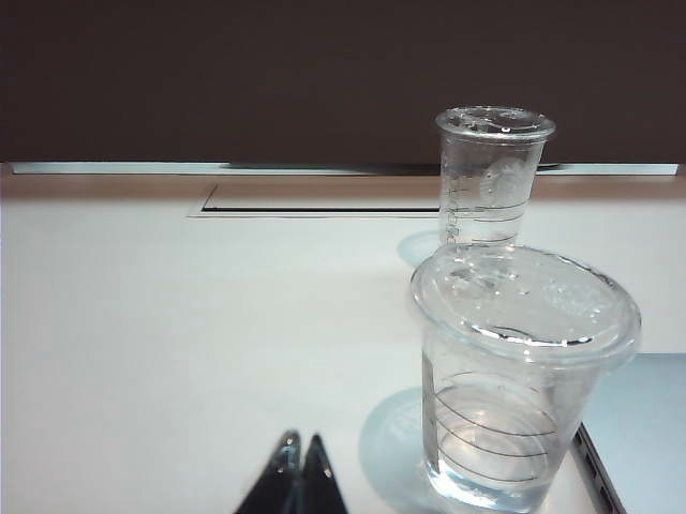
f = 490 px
Is the spot at [523, 117] nearer to the camera than the spot at [238, 243], or the other way round? Answer: spot at [523, 117]
Say the depth of the spot at [197, 493]. (Unit: cm) Digits only. Answer: 26.4
How far away does the spot at [203, 434] sit from the point where this was shot? (Unit: cm) Digits only. Answer: 29.9
What distance is the spot at [154, 84] from the camera at? (Unit: cm) Digits only. Answer: 63.8
